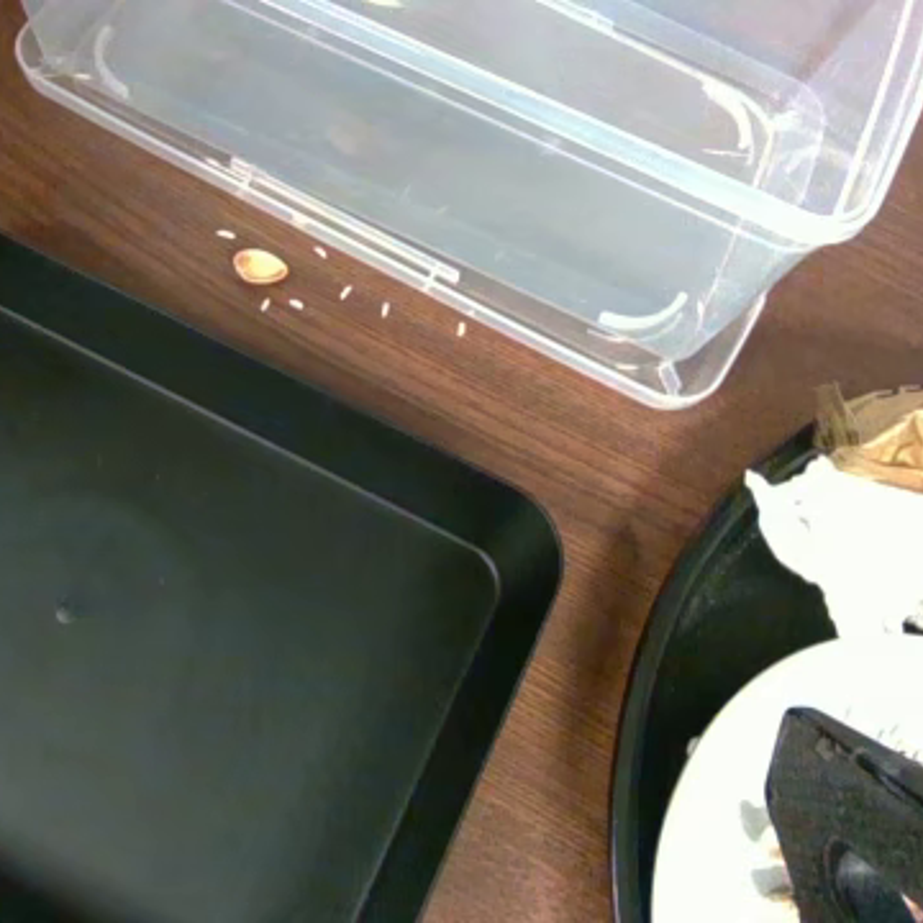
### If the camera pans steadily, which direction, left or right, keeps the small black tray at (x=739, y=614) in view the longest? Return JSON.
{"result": "right"}

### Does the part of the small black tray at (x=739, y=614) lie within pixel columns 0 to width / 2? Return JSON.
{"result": "no"}

